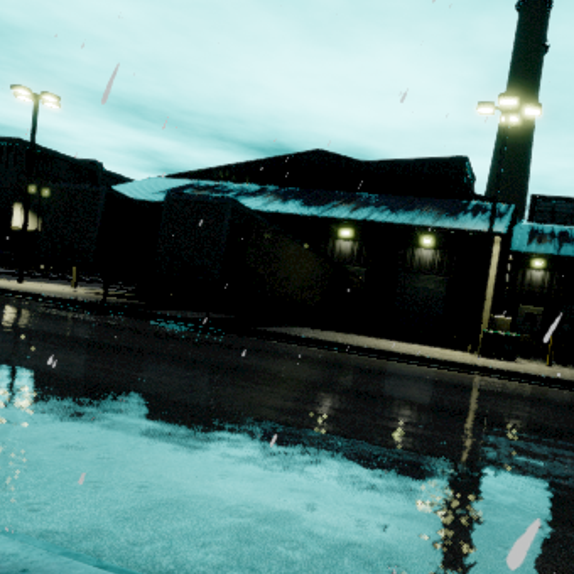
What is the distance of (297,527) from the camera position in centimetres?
402

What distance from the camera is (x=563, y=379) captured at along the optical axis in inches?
599

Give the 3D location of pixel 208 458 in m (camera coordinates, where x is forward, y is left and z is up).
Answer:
(5.51, 0.77, -1.77)

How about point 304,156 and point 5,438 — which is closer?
point 5,438

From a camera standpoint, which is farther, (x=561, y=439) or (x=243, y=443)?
(x=561, y=439)

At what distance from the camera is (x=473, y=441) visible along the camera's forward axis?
7.35m

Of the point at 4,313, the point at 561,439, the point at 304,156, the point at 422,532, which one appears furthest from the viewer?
the point at 304,156

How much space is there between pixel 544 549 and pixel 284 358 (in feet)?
35.2

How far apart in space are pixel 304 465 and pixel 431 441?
239cm

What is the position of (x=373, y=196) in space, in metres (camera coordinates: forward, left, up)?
(31.78, -5.28, 5.09)

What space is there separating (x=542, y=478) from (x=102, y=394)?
19.7 feet

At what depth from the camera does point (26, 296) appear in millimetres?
24438

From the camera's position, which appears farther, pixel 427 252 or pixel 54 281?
pixel 54 281

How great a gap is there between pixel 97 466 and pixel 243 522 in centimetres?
167

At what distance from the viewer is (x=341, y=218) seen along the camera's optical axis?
26843 millimetres

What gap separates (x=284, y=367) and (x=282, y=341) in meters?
6.01

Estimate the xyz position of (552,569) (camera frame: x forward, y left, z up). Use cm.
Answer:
(360, -198, -211)

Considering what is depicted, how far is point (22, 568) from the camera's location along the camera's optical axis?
2692 millimetres

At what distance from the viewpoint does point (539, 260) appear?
33.7m

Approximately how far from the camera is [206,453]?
223 inches

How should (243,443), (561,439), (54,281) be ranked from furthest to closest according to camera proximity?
(54,281) > (561,439) > (243,443)

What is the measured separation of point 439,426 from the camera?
320 inches

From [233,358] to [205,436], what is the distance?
6980 mm
